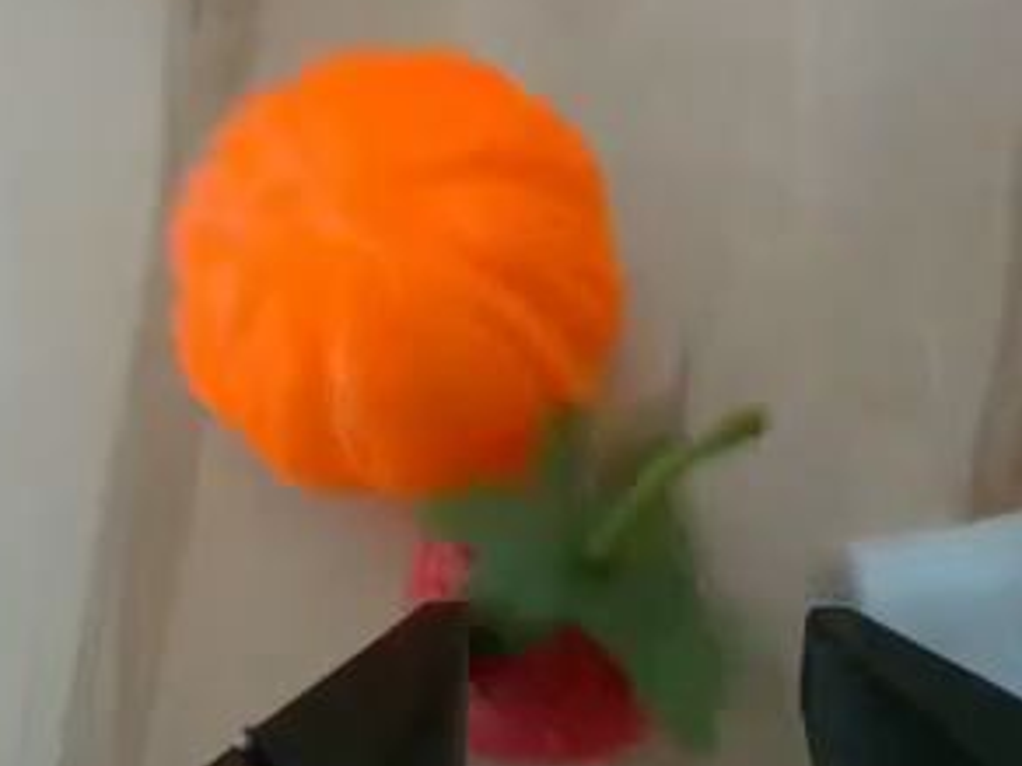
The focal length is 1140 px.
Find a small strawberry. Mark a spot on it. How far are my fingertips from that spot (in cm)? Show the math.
Where the fingertips would meet: at (639, 654), depth ≈ 11.0 cm
Small strawberry: at (561, 547), depth ≈ 12.1 cm
Forward = object depth - fingertip depth = 12.1 - 11.0 = 1.1 cm
Right of the fingertips ≈ -0.7 cm
Down from the fingertips ≈ -0.9 cm
Straight-line distance = sqrt(forward^2 + right^2 + down^2) = sqrt(1.1^2 + (-0.7)^2 + (-0.9)^2) = 1.6 cm
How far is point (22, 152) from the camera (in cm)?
16.8
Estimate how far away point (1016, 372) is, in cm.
13.8
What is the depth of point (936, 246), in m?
0.14
